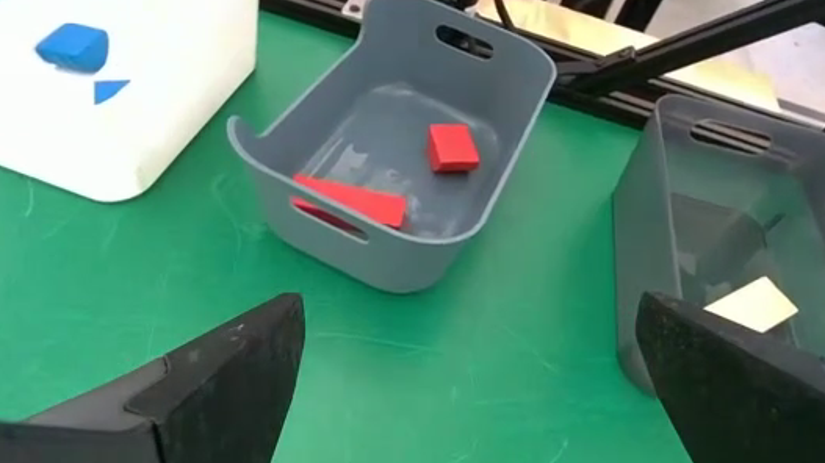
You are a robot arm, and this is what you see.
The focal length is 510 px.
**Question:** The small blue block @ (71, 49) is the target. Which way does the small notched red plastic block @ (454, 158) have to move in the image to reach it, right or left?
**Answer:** left

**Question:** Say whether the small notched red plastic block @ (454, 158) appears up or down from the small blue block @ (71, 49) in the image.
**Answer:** down

